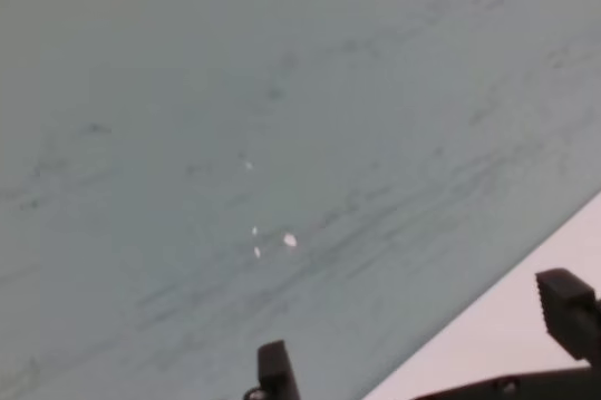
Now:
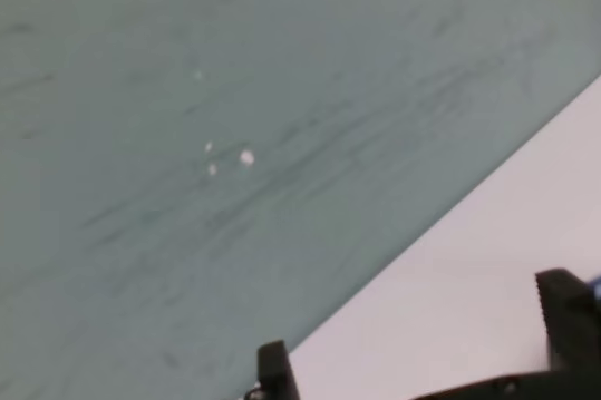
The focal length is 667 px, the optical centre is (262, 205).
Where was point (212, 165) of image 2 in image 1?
[257, 248]
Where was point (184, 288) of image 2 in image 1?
[229, 362]
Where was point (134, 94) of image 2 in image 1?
[190, 183]
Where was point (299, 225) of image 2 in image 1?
[337, 304]
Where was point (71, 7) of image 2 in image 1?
[139, 109]
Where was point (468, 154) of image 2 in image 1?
[503, 236]
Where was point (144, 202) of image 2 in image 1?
[195, 281]
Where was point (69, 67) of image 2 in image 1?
[135, 161]
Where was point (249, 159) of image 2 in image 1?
[291, 242]
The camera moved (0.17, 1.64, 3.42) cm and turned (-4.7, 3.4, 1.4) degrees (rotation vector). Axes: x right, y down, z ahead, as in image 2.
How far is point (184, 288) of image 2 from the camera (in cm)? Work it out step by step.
Same point in image 1: (229, 362)
Lens distortion: small
With the camera's turn undone = (229, 362) rotated by (4.7, -3.4, -1.4) degrees = (193, 307)
Shift in y = 307 - 288 = 19 px
Pixels from centre = 307 - 205 = 102 px
Depth = (focal length * move down - pixels from centre * move ahead) / shift = (667 * 1.64 - 102 * 3.42) / 19 = (1093.88 - 348.84) / 19 = 745.04 / 19 = 39.2 cm
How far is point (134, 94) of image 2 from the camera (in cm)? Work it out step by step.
Same point in image 1: (190, 183)
Lens distortion: small
With the camera's turn undone = (190, 183) rotated by (4.7, -3.4, -1.4) degrees = (148, 130)
Shift in y = 130 - 94 = 36 px
Pixels from centre = 130 - 205 = -75 px
Depth = (focal length * move down - pixels from centre * move ahead) / shift = (667 * 1.64 - (-75) * 3.42) / 36 = (1093.88 - (-256.5)) / 36 = 1350.38 / 36 = 37.5 cm
